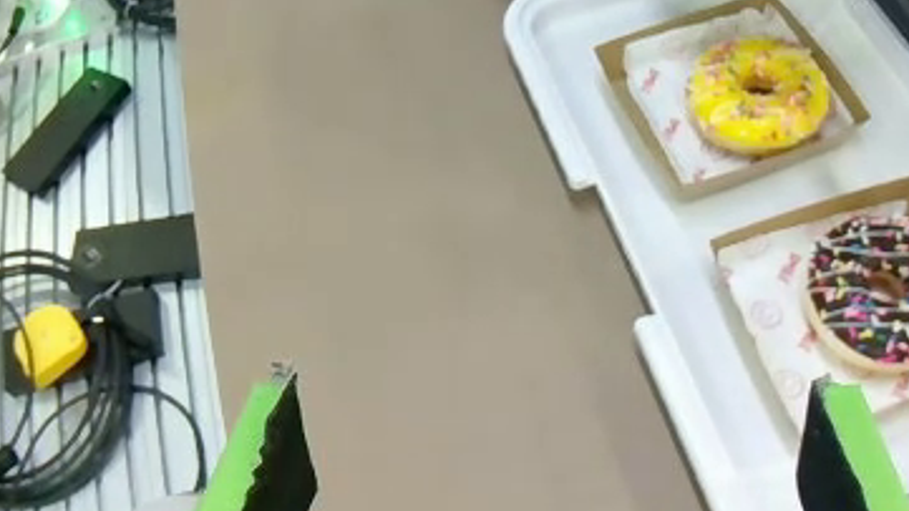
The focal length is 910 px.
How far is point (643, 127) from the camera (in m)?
0.599
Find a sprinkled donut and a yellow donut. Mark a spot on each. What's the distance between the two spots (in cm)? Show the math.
Sprinkled donut: pixel (887, 293), depth ≈ 47.6 cm
Yellow donut: pixel (756, 91), depth ≈ 59.4 cm
Offset across the image ≈ 12.7 cm
Depth offset = 59.4 - 47.6 = 11.8 cm
Straight-line distance = √(offset across the image² + depth offset²) = √(12.7² + 11.8²) = 17.3 cm
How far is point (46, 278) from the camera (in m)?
0.731
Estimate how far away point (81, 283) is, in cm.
71.7
